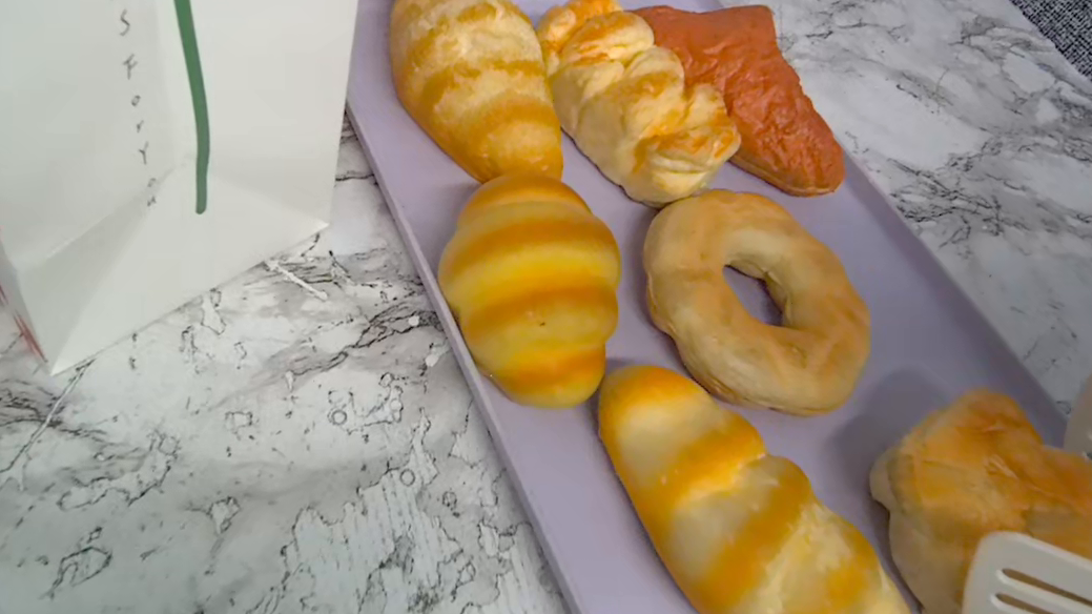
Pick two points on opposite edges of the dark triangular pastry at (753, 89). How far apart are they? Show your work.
Real size ≈ 10.7 cm
Edges: (705, 12), (818, 194)
Size in the image = √((818 − 705)² + (194 − 12)²) = 214 px
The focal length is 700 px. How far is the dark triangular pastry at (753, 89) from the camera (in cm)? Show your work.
Distance = focal length × real size ÷ size in the image = 700 × 10.7 ÷ 214 = 35.0 cm
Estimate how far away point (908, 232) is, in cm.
37.5
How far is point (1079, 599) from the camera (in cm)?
21.6
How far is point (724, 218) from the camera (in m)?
0.315
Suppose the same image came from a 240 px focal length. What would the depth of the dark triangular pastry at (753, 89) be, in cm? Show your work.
Distance = focal length × real size ÷ size in the image = 240 × 10.7 ÷ 214 = 12.0 cm
